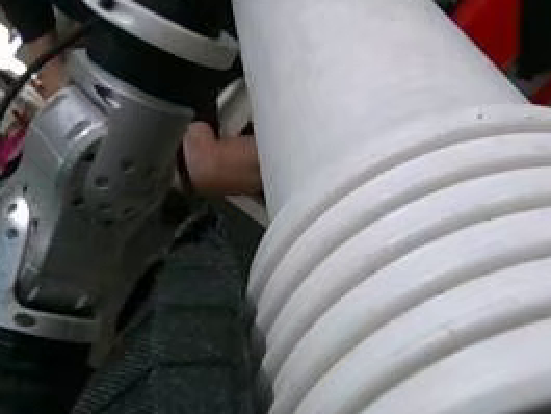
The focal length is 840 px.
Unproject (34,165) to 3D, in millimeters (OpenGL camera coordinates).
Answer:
(-91, 15, -306)

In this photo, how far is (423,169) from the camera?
0.071 metres

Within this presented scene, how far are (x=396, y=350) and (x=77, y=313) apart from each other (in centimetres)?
27.3

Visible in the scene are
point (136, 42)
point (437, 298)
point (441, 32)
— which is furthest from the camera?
point (136, 42)

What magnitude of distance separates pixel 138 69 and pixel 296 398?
0.246 meters

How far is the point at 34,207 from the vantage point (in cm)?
30.6

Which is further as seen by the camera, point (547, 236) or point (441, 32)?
point (441, 32)

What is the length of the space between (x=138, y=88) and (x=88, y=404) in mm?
237

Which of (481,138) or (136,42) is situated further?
(136,42)

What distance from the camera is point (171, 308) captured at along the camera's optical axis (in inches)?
3.02

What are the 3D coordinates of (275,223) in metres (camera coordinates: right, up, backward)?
(0.000, -0.002, -0.080)

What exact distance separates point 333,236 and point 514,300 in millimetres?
15

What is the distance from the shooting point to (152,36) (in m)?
0.290

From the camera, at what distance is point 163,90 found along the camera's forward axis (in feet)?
1.001

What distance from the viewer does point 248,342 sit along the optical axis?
75mm

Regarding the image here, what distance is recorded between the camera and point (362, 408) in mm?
64

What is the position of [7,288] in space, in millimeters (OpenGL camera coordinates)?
(-102, -31, -310)

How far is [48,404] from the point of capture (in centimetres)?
31.0

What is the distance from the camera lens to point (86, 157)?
0.298 meters

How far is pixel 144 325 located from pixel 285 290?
0.014 metres

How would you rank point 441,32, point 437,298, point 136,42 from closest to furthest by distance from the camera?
point 437,298 < point 441,32 < point 136,42

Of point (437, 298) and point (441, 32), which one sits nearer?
point (437, 298)

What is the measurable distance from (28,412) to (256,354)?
0.842ft
